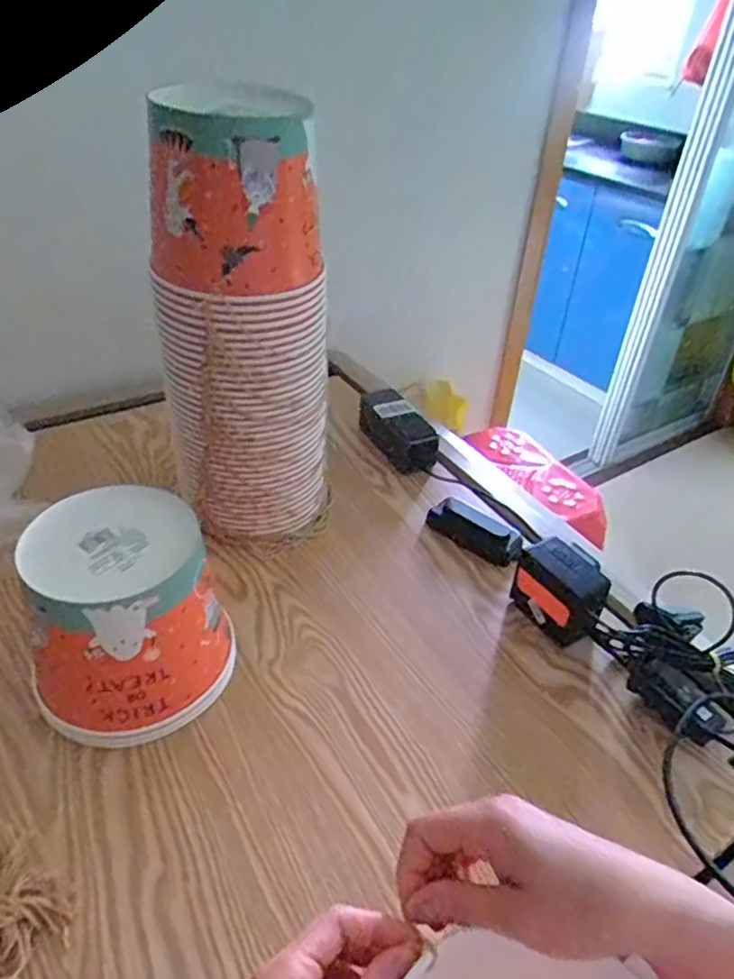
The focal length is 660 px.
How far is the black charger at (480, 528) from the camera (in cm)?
73.7
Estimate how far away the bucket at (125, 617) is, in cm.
53.5
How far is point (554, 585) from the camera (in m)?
0.608
